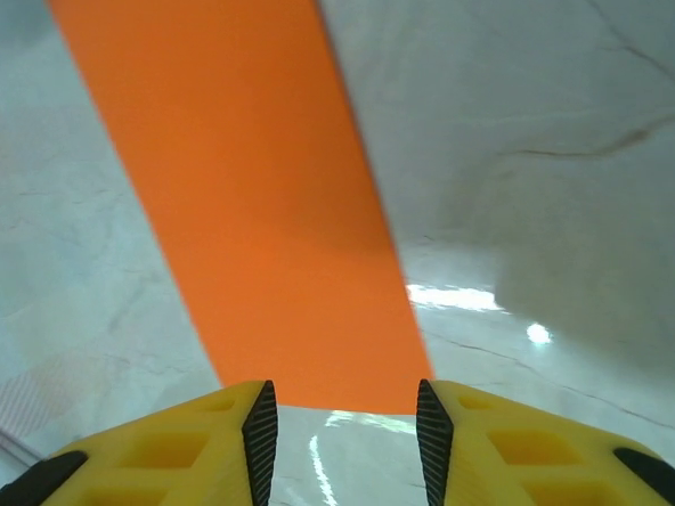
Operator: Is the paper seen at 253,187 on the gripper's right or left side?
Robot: Left
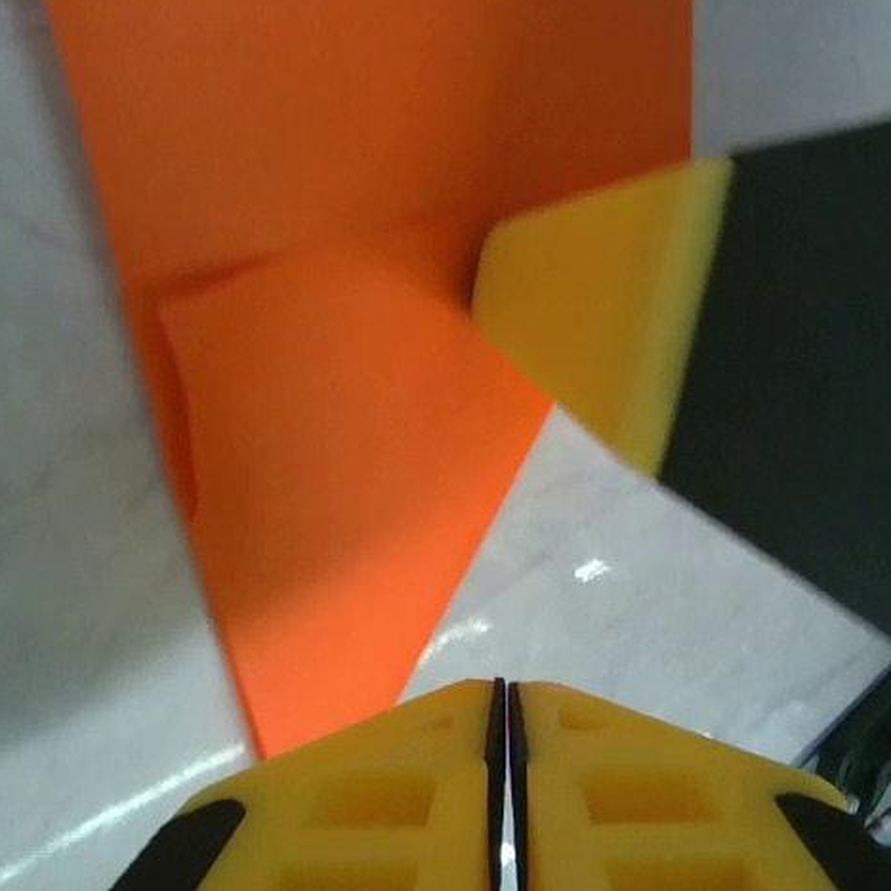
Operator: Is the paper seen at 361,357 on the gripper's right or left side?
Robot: Left
